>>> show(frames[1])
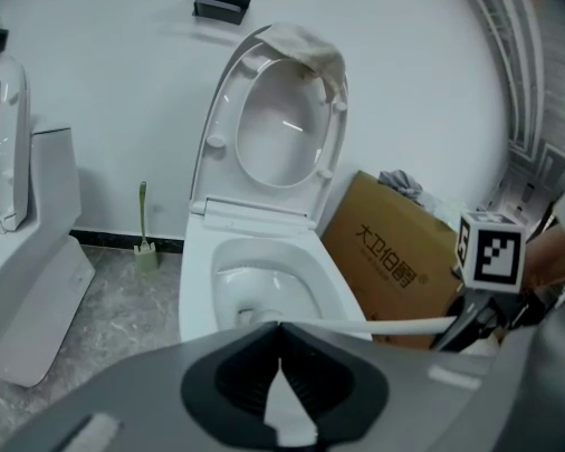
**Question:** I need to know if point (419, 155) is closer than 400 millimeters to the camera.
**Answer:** no

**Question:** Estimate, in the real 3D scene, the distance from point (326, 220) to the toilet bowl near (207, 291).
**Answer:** 840 millimeters

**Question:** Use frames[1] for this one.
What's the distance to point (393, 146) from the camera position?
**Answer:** 798 millimeters

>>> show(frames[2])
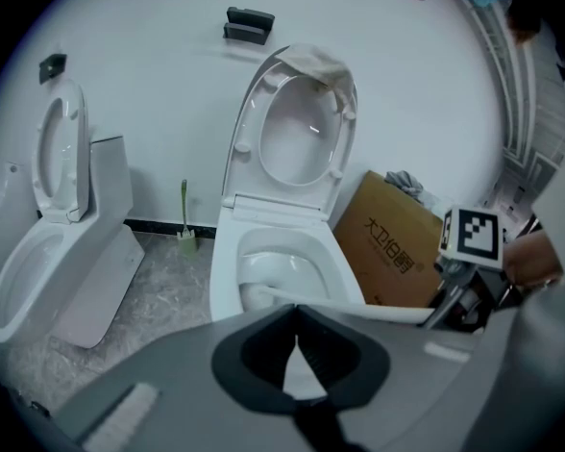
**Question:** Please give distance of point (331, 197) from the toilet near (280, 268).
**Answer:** 326 millimeters

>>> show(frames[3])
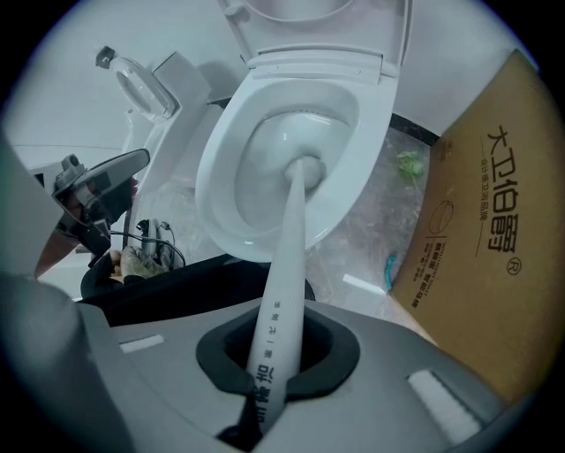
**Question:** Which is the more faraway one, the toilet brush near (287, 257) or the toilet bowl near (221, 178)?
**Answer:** the toilet bowl

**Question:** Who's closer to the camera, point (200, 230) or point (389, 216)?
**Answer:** point (389, 216)

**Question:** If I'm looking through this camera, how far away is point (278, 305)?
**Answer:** 79 millimeters

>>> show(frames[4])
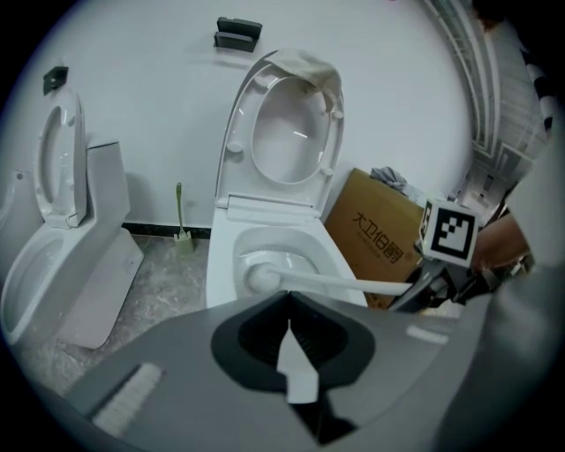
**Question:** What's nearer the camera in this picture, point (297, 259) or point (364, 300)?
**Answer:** point (364, 300)

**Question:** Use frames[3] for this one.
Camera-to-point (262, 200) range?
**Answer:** 383 millimeters

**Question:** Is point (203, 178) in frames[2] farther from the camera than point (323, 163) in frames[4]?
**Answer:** yes

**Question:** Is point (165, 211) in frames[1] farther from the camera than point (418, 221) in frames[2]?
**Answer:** yes

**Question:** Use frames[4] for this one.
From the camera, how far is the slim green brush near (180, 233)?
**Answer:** 646 millimeters

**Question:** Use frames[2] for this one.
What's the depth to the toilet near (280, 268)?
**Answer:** 534 millimeters

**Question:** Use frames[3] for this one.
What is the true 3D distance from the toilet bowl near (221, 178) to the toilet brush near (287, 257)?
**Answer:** 264 millimeters

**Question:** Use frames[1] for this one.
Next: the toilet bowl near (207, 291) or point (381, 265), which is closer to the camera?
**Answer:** the toilet bowl near (207, 291)

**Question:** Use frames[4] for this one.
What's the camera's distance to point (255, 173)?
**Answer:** 373 millimeters

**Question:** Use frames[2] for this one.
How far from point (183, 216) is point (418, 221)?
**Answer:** 1112 millimeters

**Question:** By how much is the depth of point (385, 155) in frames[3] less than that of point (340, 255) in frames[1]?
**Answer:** 371 millimeters

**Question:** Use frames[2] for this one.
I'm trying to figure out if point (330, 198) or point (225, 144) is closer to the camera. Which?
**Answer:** point (330, 198)

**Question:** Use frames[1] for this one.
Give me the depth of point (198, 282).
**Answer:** 250 millimeters

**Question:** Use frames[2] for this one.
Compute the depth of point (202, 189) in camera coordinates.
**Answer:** 699 millimeters

